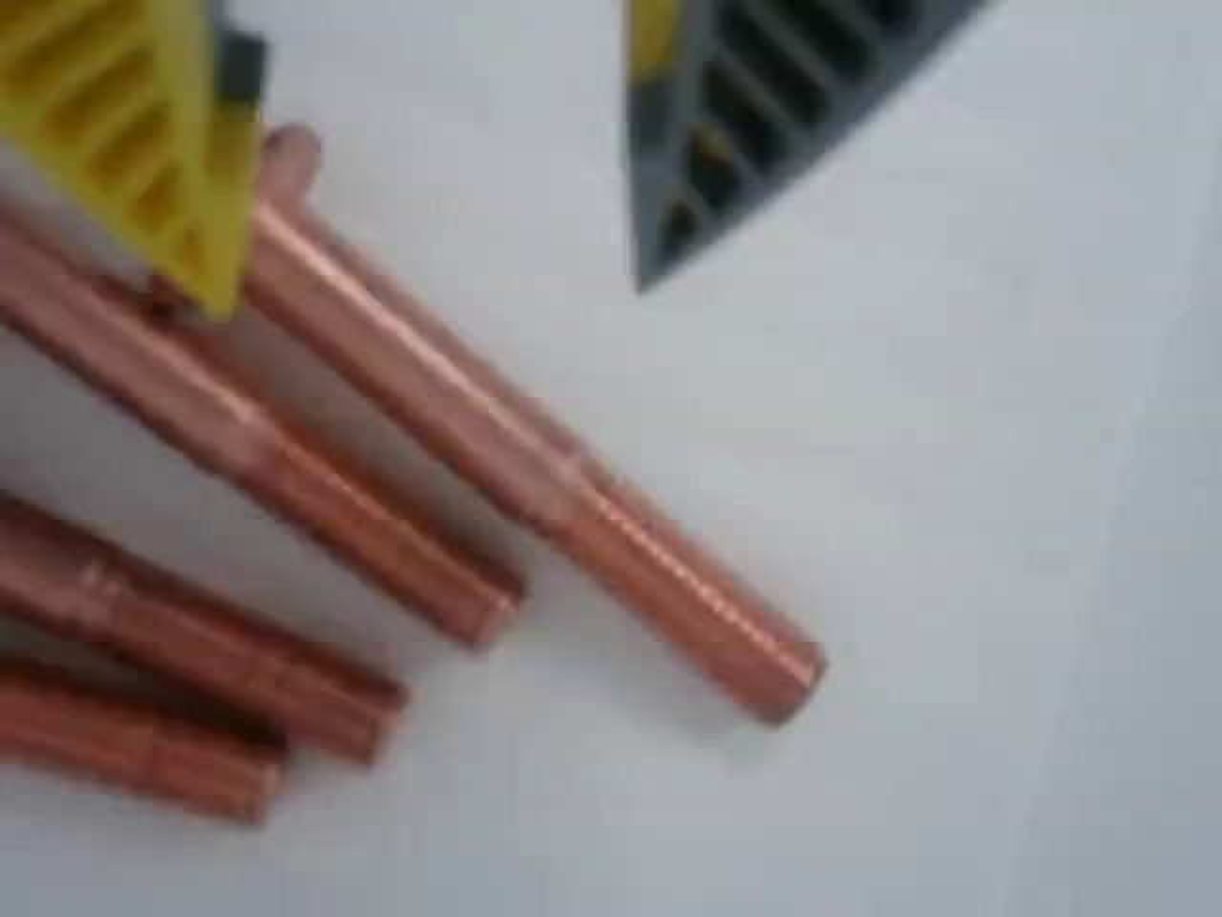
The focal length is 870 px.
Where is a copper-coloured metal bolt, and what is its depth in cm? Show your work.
Position in the image: (62, 725)
Edges: (122, 787), (145, 706)
Size in the image = √((145 - 122)² + (787 - 706)²) = 84 px
Physical size ≈ 1.5 cm
Distance = focal length × physical size / size in the image = 870 × 1.5 / 84 = 15.5 cm
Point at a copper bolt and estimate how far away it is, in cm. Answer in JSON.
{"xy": [312, 281], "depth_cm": 14.8}
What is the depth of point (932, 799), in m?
0.169
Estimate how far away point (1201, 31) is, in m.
0.158
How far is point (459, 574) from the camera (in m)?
0.158
